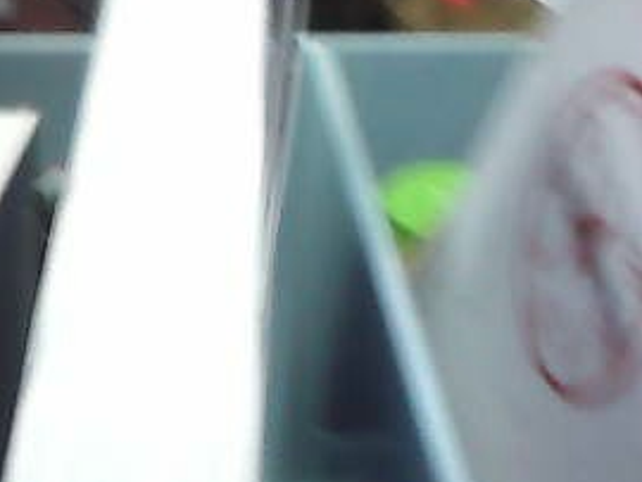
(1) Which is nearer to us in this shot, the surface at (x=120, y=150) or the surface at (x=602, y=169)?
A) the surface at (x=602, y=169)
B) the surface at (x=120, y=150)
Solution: B) the surface at (x=120, y=150)
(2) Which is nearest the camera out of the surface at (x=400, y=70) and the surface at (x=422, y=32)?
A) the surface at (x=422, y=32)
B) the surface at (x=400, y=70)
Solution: B) the surface at (x=400, y=70)
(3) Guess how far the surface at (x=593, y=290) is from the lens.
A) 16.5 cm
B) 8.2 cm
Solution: A) 16.5 cm
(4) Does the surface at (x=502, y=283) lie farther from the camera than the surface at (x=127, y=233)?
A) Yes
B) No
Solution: A) Yes
